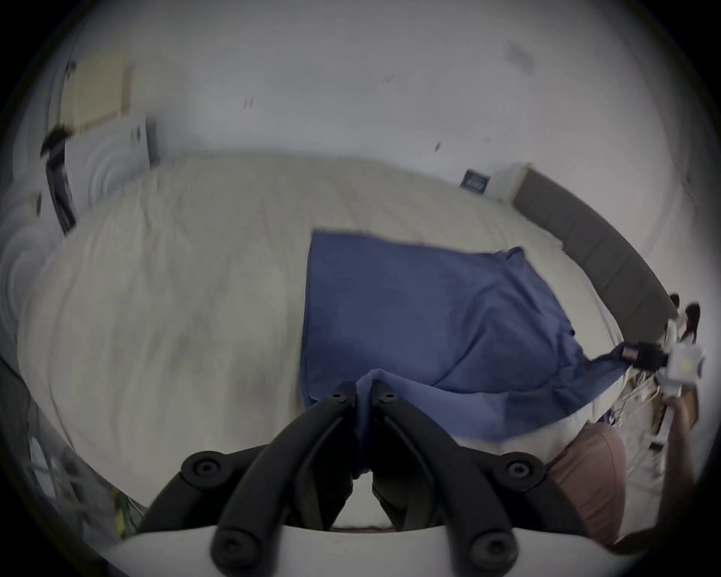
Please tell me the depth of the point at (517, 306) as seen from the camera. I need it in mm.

Roughly 358 mm from the viewpoint.

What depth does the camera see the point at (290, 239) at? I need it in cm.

That's 34.9 cm.

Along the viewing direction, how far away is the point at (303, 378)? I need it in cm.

Maybe 20.3 cm.

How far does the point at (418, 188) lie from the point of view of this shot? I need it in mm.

733 mm.

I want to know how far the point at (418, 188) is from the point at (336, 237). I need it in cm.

It's about 53.0 cm.

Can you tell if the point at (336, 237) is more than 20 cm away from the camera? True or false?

true

